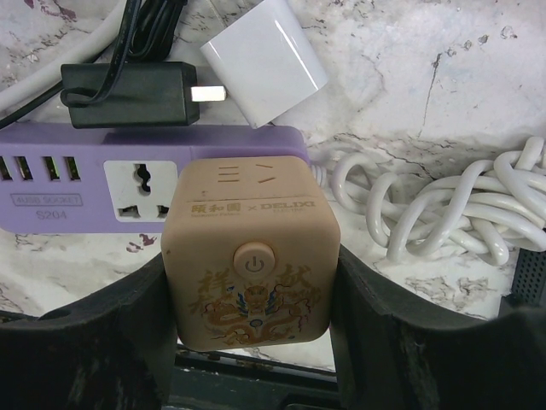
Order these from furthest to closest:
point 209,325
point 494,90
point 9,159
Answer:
point 494,90, point 9,159, point 209,325

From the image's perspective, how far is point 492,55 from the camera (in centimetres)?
17.0

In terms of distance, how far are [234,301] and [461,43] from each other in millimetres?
166

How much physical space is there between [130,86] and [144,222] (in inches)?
2.71

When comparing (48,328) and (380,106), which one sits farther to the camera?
(380,106)

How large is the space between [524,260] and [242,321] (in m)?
0.224

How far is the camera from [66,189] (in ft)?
0.524

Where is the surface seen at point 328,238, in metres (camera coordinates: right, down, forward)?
(0.017, 0.010, 0.106)

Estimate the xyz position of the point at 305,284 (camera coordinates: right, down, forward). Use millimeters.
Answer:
(10, 26, 113)

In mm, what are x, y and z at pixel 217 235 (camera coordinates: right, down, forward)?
(-17, 8, 100)

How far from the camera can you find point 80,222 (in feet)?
0.556

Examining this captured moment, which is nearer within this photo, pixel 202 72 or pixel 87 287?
pixel 202 72

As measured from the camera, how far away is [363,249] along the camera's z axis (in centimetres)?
22.8

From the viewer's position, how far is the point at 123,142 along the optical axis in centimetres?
15.2

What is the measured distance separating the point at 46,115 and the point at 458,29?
0.211 meters

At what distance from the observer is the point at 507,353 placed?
0.127 ft

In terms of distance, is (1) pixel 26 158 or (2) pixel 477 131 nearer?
(1) pixel 26 158

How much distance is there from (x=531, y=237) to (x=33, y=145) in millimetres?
247

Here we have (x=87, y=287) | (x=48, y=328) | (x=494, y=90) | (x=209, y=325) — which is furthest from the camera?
(x=87, y=287)

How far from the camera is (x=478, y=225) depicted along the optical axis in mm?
177

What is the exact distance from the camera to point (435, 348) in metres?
0.053

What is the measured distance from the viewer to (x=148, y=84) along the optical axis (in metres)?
0.134

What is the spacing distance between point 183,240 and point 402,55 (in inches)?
5.63
